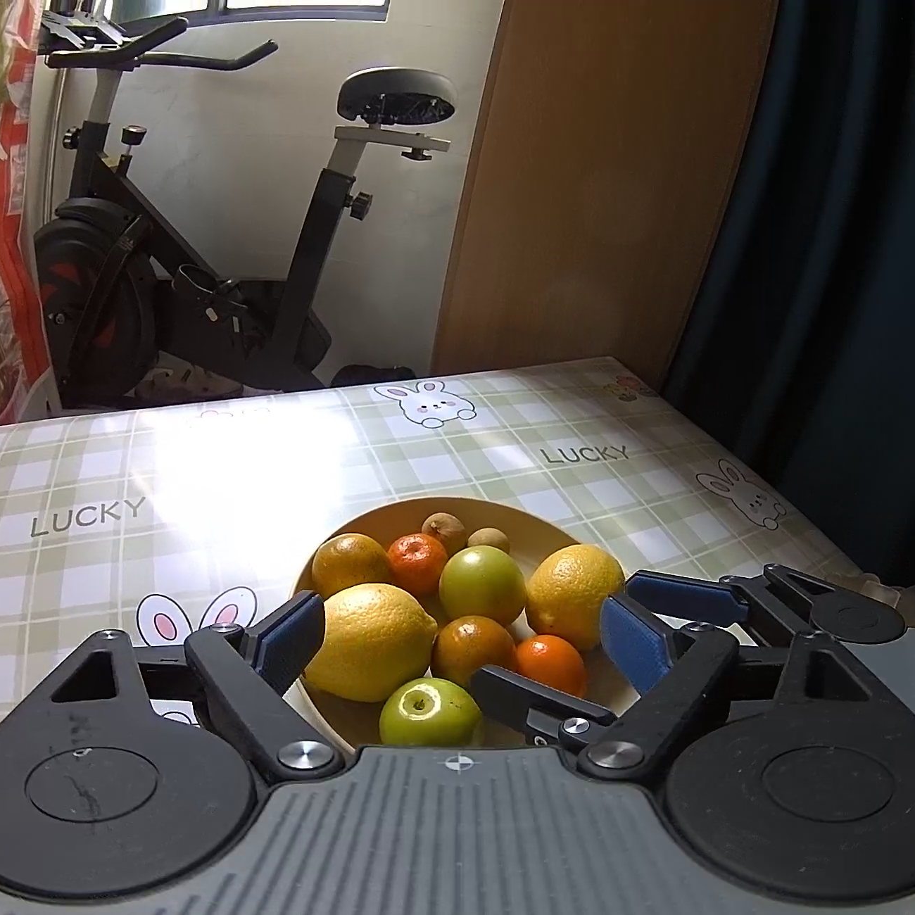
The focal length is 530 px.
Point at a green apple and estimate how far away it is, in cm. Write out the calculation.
Position in the image: (480, 583)
Endpoints: (439, 579), (525, 589)
Size in the image = sqrt((525 - 439)**2 + (589 - 579)**2) = 87 px
Actual size ~ 4.5 cm
Depth = focal length * actual size / size in the image = 530 * 4.5 / 87 = 27.4 cm
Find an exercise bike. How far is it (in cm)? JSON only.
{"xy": [109, 306], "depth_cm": 92.1}
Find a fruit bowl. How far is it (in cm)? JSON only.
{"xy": [348, 722], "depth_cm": 22.3}
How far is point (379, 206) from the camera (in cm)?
113.3
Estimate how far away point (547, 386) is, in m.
0.555
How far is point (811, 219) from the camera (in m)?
0.445
